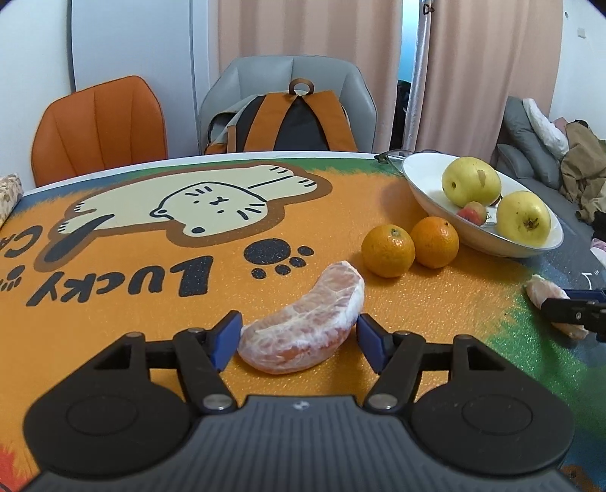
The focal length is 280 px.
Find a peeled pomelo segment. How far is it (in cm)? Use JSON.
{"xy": [297, 337], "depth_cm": 12.9}
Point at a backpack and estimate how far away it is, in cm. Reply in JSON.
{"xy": [293, 120], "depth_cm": 60.3}
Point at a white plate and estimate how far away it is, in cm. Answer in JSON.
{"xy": [424, 170], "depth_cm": 30.4}
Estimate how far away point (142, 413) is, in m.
0.050
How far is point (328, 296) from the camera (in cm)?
15.0
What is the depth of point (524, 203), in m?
0.191
